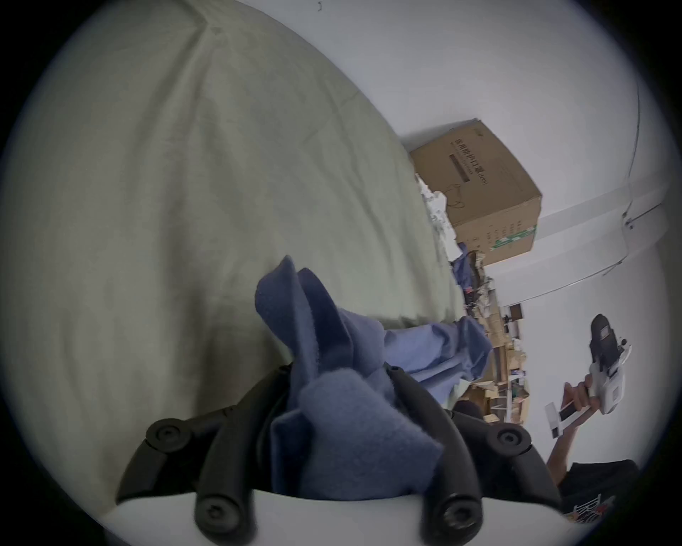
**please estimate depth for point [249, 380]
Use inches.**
3.2 in.

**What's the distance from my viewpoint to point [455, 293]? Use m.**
0.624 m.

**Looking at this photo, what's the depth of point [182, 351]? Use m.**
0.061 m.

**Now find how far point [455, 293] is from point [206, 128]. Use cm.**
73.8 cm.

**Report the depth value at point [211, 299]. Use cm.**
7.9 cm.

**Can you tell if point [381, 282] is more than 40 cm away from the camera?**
No.

